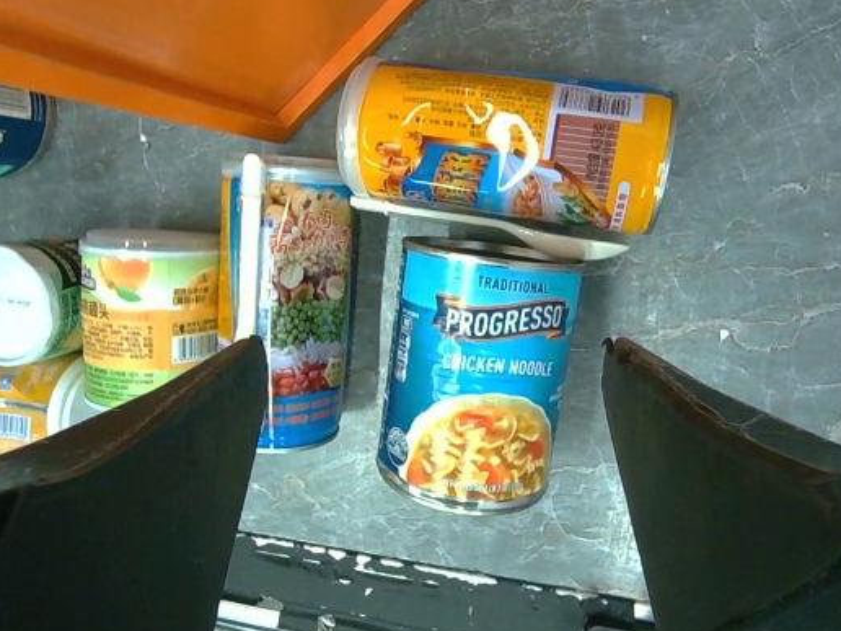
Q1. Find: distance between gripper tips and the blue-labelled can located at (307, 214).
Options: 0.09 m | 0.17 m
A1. 0.17 m

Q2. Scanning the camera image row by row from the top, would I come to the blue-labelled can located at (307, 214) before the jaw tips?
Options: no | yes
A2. yes

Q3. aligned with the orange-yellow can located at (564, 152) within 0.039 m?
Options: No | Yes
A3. No

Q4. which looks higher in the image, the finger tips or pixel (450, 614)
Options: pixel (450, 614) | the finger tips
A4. the finger tips

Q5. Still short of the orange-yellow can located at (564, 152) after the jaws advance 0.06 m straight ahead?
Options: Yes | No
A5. Yes

